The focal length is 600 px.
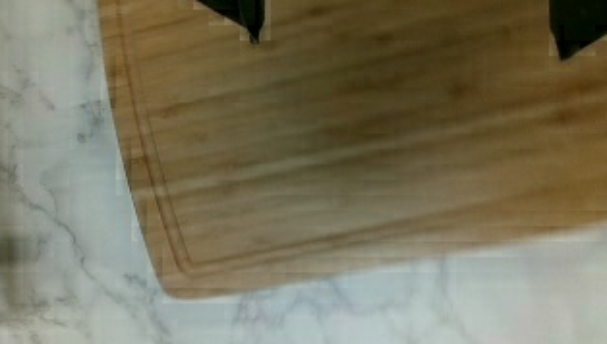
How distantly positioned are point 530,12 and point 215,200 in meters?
0.237

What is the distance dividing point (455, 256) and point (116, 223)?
0.745ft

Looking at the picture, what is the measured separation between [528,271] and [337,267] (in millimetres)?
118

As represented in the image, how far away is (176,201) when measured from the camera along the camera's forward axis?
1.281ft

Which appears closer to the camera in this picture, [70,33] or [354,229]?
[354,229]

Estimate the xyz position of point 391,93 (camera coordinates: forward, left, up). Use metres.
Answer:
(0.390, -0.057, 0.051)

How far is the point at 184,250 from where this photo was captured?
386mm

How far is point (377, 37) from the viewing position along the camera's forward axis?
1.293 feet

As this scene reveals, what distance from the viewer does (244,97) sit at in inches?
15.60

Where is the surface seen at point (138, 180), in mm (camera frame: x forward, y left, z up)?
(396, 110, -6)

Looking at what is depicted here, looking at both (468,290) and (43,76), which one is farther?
(43,76)

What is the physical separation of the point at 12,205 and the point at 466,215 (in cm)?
31.1

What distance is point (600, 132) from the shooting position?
374mm

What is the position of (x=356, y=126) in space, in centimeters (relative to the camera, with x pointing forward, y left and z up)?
(38.9, -3.5, 3.0)

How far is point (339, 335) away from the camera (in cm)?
38.4

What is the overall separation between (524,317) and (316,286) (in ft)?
0.424

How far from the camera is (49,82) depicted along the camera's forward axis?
42.7 cm

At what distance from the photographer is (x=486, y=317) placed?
0.375 metres

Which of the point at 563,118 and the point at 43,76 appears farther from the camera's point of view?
the point at 43,76

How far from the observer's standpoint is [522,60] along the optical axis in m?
0.384

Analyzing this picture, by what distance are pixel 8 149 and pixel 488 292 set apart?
0.342 metres
